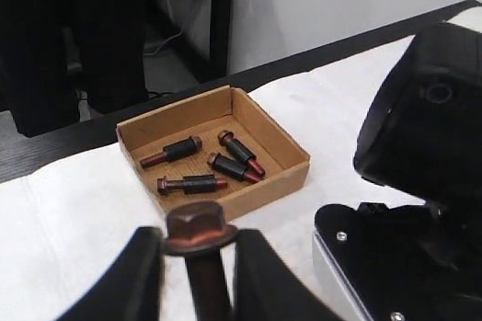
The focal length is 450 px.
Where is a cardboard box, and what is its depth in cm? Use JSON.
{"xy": [221, 108], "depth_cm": 56.8}
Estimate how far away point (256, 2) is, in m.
1.36
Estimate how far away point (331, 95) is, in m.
0.60
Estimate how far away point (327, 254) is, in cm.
20.9
